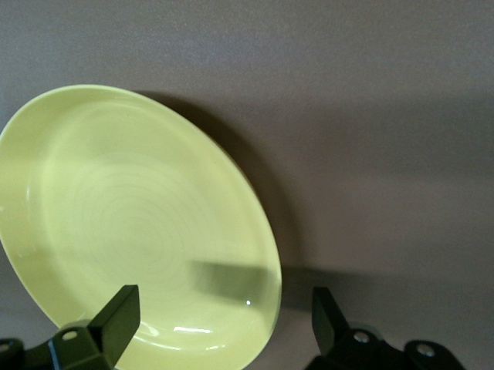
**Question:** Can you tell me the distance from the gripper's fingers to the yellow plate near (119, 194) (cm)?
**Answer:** 8.4 cm away.

